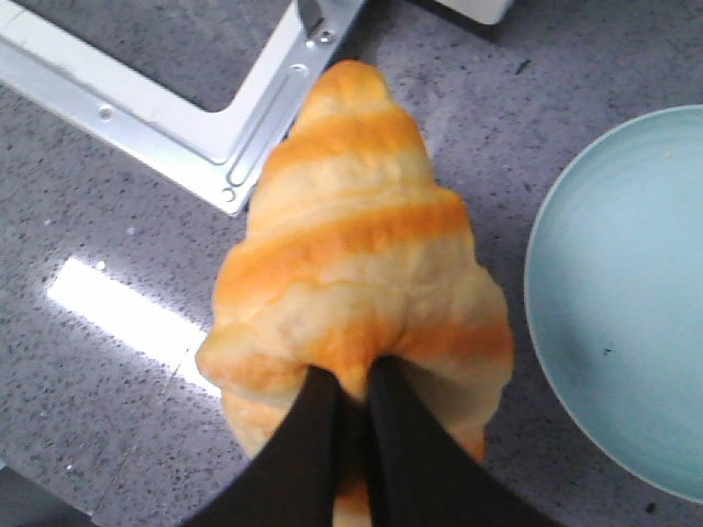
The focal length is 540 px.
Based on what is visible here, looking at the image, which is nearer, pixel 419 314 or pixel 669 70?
pixel 419 314

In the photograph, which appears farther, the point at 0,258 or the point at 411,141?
the point at 0,258

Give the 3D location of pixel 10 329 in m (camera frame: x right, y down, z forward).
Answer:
(-0.189, 0.043, 0.297)

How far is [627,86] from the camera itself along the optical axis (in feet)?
1.052

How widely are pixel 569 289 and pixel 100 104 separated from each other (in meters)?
0.271

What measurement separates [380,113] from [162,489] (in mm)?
248

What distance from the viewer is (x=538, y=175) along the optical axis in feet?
1.026

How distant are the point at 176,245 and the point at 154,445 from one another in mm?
108

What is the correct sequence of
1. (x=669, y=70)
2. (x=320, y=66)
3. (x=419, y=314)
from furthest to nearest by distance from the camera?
(x=669, y=70) > (x=320, y=66) > (x=419, y=314)

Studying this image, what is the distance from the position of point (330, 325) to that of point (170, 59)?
27.3 cm

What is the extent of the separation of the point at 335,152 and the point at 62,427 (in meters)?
0.255

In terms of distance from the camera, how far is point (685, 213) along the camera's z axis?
0.304 meters

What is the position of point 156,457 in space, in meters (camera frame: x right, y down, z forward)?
(-0.106, 0.109, 0.289)

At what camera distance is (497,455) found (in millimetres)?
292

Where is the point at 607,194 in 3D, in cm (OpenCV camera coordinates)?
(14.2, -3.2, 30.5)

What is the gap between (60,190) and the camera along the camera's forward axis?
1.014ft

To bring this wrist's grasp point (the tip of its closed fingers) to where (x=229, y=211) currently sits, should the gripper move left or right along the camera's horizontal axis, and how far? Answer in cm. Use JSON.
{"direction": "left", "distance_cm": 6.5}

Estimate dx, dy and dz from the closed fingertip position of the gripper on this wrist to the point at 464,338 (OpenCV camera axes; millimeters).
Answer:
(23, -13, 0)

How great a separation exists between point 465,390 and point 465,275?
2.6 cm

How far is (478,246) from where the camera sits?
307mm

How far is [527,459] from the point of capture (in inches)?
11.47

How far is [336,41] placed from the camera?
284 millimetres

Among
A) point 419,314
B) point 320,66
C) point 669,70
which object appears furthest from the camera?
point 669,70

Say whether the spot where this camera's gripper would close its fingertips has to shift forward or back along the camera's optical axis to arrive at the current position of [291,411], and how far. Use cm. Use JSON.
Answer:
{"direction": "back", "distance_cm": 2.7}

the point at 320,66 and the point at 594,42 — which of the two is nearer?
the point at 320,66

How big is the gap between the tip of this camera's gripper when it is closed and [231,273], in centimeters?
4.0

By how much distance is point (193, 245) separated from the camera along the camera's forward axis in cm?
30.6
